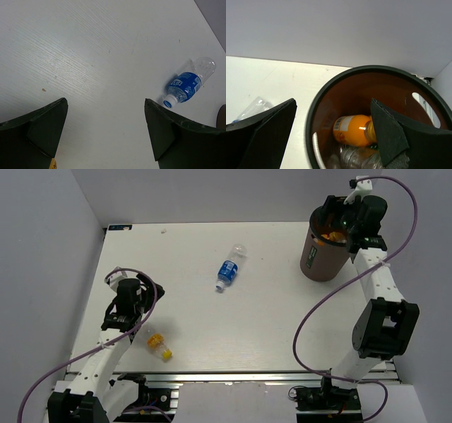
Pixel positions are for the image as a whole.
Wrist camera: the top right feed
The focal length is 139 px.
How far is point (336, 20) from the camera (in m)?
0.359
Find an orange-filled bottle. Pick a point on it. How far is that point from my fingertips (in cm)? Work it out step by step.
Where the fingertips would meet: at (333, 102), depth ≈ 14.9 cm
Orange-filled bottle: at (353, 131), depth ≈ 25.0 cm
Forward = object depth - fingertip depth = 25.0 - 14.9 = 10.1 cm
Right of the fingertips ≈ 3.2 cm
Down from the fingertips ≈ 6.5 cm
Total distance = sqrt(forward^2 + right^2 + down^2) = sqrt(10.1^2 + 3.2^2 + 6.5^2) = 12.4 cm
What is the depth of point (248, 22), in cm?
42.1
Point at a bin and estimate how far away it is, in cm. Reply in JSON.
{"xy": [374, 68], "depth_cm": 21.4}
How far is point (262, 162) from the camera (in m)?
0.086
